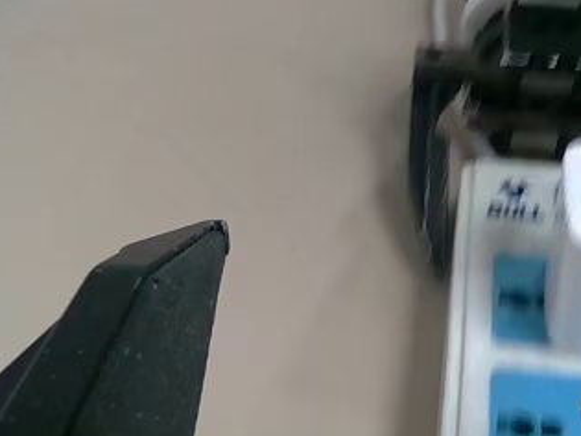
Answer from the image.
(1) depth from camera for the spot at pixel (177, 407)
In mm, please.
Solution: 87 mm
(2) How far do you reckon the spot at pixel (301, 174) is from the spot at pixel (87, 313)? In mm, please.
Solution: 230 mm
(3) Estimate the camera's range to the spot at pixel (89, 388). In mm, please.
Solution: 67 mm
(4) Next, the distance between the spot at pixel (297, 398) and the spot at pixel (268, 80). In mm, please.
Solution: 172 mm
